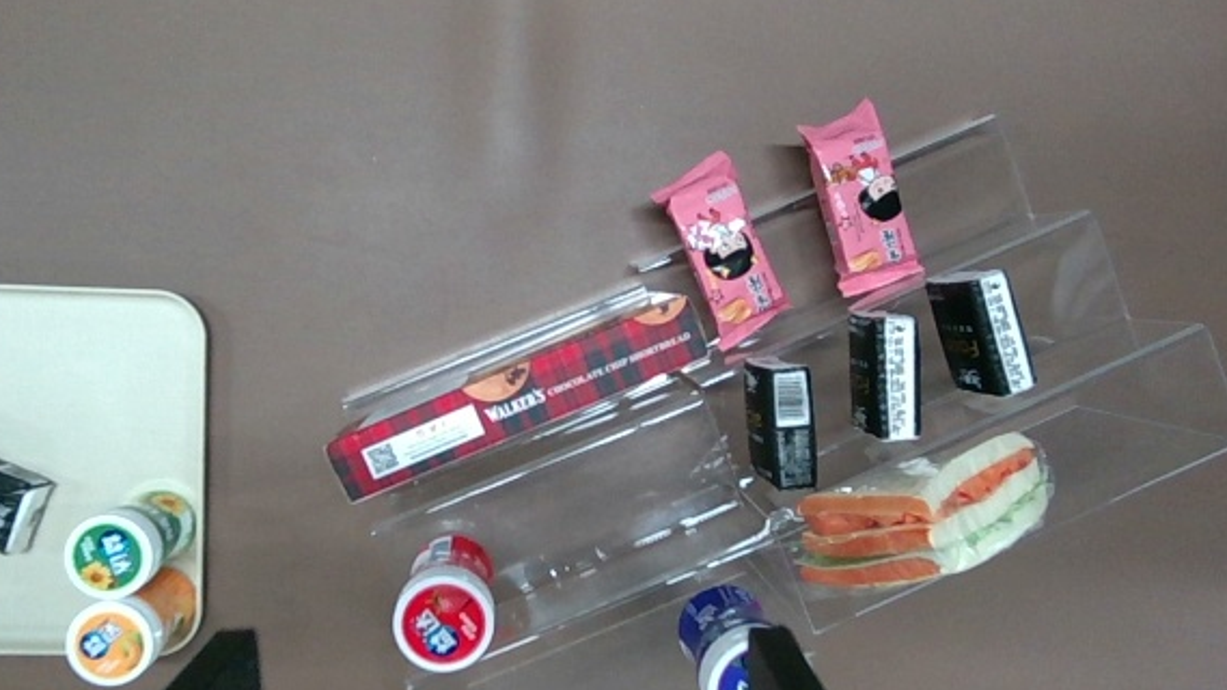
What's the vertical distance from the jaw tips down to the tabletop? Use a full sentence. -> To bring its tips level with the tabletop, the hand must descend 46.2 centimeters.
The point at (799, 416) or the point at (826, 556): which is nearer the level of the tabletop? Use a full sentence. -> Of the point at (799, 416) and the point at (826, 556), the point at (799, 416) is lower.
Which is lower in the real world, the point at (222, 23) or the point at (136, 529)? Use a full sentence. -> Of the point at (222, 23) and the point at (136, 529), the point at (222, 23) is lower.
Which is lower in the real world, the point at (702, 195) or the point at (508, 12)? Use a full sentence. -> Of the point at (702, 195) and the point at (508, 12), the point at (508, 12) is lower.
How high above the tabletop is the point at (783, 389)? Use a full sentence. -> Relative to the tabletop, the height of the point at (783, 389) is 13.9 centimeters.
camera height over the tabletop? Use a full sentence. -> The camera is 61.4 centimeters above the tabletop.
